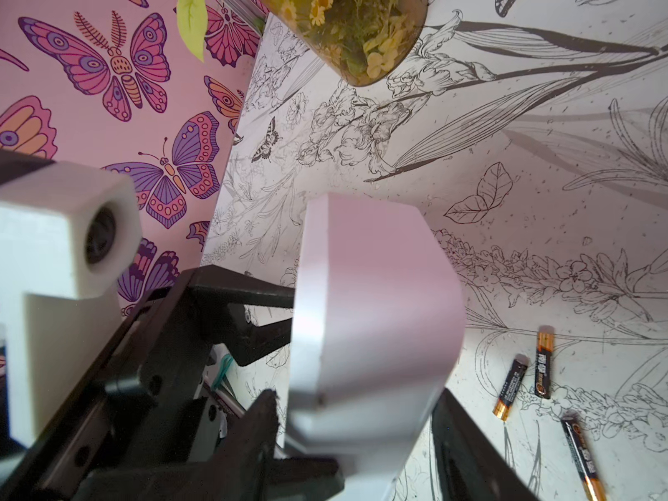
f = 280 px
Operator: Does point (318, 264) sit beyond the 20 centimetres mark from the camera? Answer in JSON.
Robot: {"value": false}
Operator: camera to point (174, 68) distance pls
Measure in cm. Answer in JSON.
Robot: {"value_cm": 60.7}
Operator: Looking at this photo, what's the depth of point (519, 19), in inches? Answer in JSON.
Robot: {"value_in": 10.2}
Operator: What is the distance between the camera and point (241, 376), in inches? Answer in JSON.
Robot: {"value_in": 17.7}
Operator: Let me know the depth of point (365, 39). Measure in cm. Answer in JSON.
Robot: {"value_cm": 32.5}
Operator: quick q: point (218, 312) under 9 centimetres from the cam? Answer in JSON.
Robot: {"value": false}
